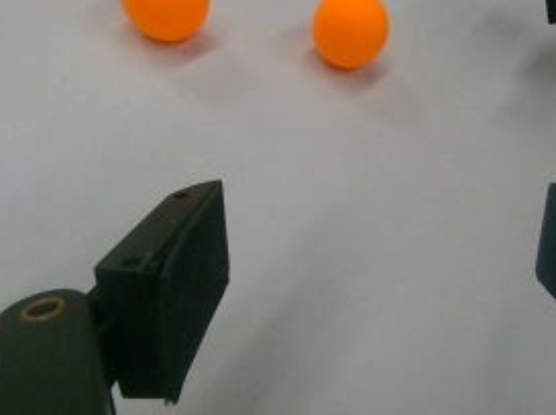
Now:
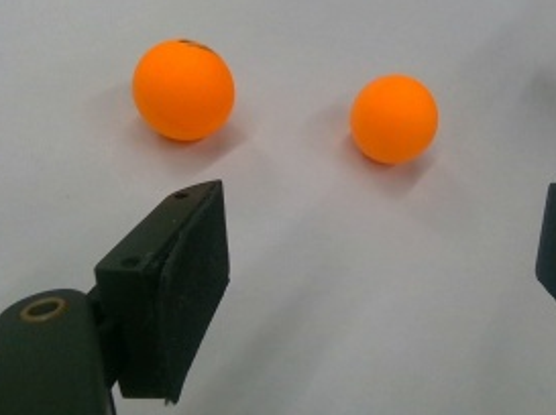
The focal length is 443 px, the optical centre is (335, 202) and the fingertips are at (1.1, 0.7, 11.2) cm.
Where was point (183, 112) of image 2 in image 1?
[165, 9]
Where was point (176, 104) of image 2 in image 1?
[158, 2]
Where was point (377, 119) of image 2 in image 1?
[337, 27]
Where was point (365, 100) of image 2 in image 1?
[326, 10]
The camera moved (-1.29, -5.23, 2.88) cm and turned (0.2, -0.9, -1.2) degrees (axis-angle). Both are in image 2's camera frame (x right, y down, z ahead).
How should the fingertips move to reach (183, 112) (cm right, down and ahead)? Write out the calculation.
Match in image 1: (165, 9)
Lens distortion: small
With the camera's turn undone = (165, 9) rotated by (-0.2, 0.9, 1.2) degrees = (177, 9)
Parallax in y = 9 − 112 = -103 px
Pixels from centre = 9 − 202 = -193 px
Depth = (focal length × move down − pixels from centre × move ahead) ÷ parallax = (443 × (-5.23) − (-193) × 2.88) ÷ (-103) = (-2316.89 − (-555.84)) ÷ (-103) = -1761.05 ÷ (-103) = 17.1 cm
Right of the camera = (x − centre x) × depth ÷ focal length = (183 − 335) × 17.1 ÷ 443 = -5.9 cm
Down from the camera = (y − centre y) × depth ÷ focal length = (112 − 202) × 17.1 ÷ 443 = -3.5 cm
From the fingertips = (right, down, depth) − fingertips = (-5.9, -3.5, 17.1) − (1.1, 0.7, 11.2) = (-7.0, -4.2, 5.9) cm
Between the fingers? no
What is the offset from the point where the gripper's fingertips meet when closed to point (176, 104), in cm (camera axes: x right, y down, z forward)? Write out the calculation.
Match in image 1: (158, 2)
Lens distortion: small
With the camera's turn undone = (158, 2) rotated by (-0.2, 0.9, 1.2) degrees = (170, 1)
Parallax in y = 1 − 104 = -103 px
Pixels from centre = 1 − 202 = -201 px
Depth = (focal length × move down − pixels from centre × move ahead) ÷ parallax = (443 × (-5.23) − (-201) × 2.88) ÷ (-103) = (-2316.89 − (-578.88)) ÷ (-103) = -1738.01 ÷ (-103) = 16.9 cm
Right of the camera = (x − centre x) × depth ÷ focal length = (176 − 335) × 16.9 ÷ 443 = -6.1 cm
Down from the camera = (y − centre y) × depth ÷ focal length = (104 − 202) × 16.9 ÷ 443 = -3.7 cm
From the fingertips = (right, down, depth) − fingertips = (-6.1, -3.7, 16.9) − (1.1, 0.7, 11.2) = (-7.2, -4.4, 5.7) cm
Between the fingers? no
